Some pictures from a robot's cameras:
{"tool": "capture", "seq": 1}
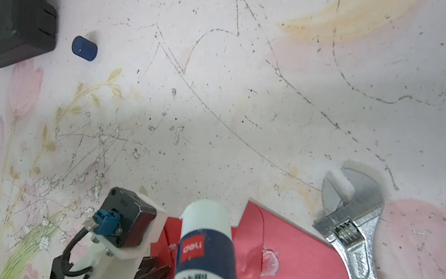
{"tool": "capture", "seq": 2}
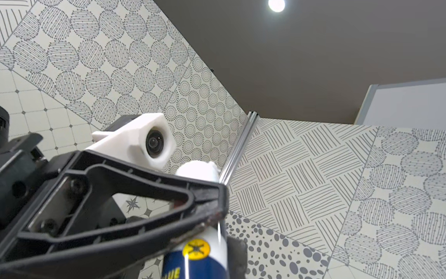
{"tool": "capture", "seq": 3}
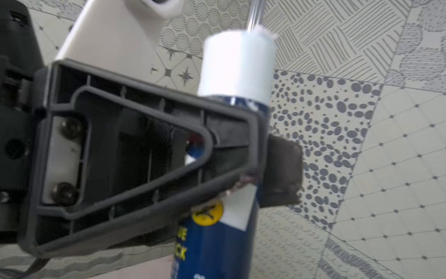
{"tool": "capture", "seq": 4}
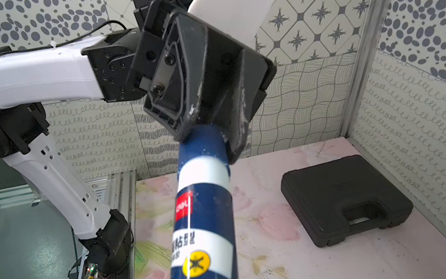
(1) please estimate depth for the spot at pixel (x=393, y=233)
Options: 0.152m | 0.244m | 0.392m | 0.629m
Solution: 0.629m
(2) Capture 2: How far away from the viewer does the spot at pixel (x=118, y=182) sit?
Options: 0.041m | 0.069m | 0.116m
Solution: 0.116m
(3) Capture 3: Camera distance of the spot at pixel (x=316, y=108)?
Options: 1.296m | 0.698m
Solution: 0.698m
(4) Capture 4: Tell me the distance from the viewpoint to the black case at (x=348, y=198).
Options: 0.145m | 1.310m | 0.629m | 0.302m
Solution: 0.629m
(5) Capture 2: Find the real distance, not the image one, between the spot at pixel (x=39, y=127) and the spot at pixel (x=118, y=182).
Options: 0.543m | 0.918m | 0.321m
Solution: 0.543m
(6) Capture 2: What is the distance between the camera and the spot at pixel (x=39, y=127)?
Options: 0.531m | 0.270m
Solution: 0.531m
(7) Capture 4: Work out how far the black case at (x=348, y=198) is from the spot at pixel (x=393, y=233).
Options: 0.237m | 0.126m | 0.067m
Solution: 0.126m
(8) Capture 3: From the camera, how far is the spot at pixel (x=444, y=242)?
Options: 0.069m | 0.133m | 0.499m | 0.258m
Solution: 0.499m
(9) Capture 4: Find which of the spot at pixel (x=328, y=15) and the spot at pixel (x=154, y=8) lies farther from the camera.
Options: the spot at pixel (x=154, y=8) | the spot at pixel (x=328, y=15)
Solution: the spot at pixel (x=328, y=15)
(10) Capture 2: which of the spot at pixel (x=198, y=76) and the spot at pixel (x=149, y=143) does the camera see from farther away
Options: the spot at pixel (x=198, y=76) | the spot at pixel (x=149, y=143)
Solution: the spot at pixel (x=198, y=76)
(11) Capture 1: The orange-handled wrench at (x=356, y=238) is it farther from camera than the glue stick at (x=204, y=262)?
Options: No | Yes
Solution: Yes
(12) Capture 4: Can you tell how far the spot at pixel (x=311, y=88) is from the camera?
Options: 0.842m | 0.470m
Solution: 0.842m
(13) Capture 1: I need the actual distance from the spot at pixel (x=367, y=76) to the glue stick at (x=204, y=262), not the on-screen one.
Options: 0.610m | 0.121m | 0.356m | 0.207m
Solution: 0.207m
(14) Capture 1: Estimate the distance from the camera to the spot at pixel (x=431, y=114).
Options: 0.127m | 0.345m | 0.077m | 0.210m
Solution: 0.210m
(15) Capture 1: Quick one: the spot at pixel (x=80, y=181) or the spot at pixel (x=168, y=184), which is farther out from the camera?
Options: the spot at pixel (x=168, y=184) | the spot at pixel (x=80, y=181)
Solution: the spot at pixel (x=80, y=181)
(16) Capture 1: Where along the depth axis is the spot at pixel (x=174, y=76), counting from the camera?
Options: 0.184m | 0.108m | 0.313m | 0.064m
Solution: 0.313m
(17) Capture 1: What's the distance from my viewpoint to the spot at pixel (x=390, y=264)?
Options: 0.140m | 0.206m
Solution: 0.206m
